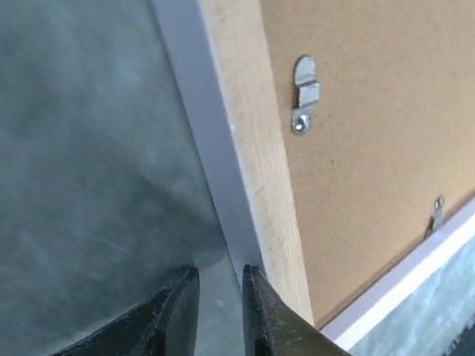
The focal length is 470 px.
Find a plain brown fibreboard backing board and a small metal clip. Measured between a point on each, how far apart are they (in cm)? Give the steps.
Plain brown fibreboard backing board: at (462, 43), depth ≈ 18.3 cm
Small metal clip: at (305, 68), depth ≈ 13.9 cm
Difference across the image ≈ 7.2 cm
Depth difference = 18.3 - 13.9 = 4.4 cm
Distance = sqrt(difference across the image^2 + depth difference^2) = sqrt(7.2^2 + 4.4^2) = 8.4 cm
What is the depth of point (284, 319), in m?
0.096
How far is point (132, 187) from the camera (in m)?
0.125
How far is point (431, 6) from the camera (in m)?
0.162
